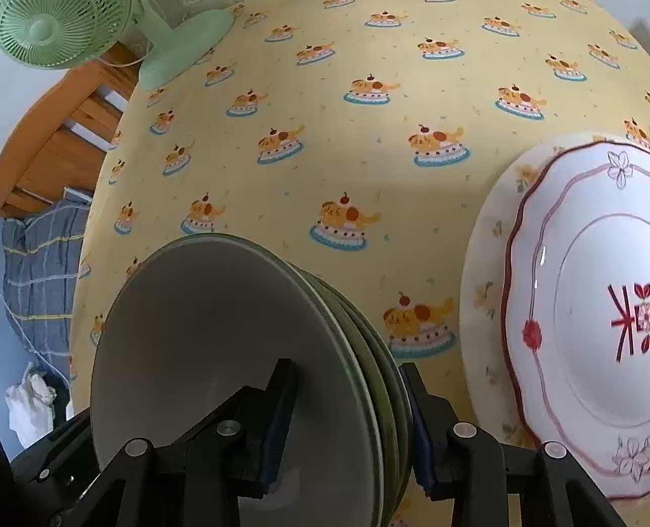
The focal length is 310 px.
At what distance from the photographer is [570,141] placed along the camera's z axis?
4.65 inches

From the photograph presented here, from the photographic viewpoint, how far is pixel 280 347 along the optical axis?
116 mm

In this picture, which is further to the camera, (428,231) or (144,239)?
(144,239)

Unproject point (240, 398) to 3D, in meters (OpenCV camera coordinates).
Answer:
(-0.028, 0.043, 0.091)

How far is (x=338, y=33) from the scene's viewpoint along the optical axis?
9.95 inches

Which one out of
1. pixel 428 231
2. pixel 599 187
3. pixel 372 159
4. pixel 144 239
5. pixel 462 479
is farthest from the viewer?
pixel 144 239

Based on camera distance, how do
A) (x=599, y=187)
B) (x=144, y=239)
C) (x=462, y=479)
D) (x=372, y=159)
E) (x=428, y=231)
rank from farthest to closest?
1. (x=144, y=239)
2. (x=372, y=159)
3. (x=428, y=231)
4. (x=599, y=187)
5. (x=462, y=479)

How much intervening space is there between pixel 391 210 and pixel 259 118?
0.484 feet

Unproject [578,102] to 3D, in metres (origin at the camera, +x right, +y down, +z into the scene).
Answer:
(0.195, -0.136, 0.160)

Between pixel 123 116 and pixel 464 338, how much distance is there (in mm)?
501

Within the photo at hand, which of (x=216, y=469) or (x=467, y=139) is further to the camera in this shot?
(x=467, y=139)

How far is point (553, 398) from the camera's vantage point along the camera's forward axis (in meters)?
0.09

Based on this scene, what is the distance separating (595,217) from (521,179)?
0.05 m

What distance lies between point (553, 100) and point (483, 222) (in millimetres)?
157

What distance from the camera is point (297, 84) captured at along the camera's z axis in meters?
0.24

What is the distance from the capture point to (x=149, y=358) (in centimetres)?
11.8

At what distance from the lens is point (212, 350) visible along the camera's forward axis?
5.04 inches

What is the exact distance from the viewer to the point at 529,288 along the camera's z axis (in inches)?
4.09

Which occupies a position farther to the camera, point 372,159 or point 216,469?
point 372,159

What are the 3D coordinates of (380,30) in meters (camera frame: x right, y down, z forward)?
(0.049, -0.231, 0.238)

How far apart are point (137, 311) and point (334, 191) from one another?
0.453 feet

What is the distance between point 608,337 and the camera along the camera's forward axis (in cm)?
10.3

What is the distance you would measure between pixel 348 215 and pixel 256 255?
0.370ft
